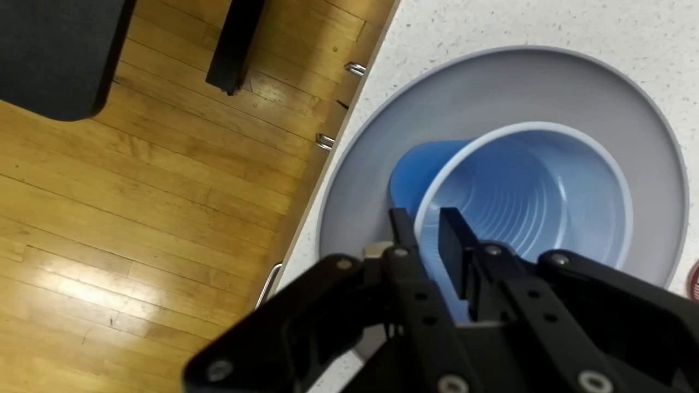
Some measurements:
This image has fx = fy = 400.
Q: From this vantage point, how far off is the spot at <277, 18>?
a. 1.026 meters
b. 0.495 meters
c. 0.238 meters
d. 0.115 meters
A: a
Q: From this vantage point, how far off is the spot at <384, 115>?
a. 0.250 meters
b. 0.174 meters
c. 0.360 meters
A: a
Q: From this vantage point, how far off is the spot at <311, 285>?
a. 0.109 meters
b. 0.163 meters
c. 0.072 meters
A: a
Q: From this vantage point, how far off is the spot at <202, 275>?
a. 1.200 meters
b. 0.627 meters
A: a
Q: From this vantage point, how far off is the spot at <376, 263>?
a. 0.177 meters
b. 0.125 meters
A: b
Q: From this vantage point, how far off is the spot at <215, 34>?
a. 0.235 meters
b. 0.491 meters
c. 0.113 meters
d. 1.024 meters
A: d
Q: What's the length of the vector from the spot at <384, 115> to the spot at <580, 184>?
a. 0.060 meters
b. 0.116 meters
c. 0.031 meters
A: b
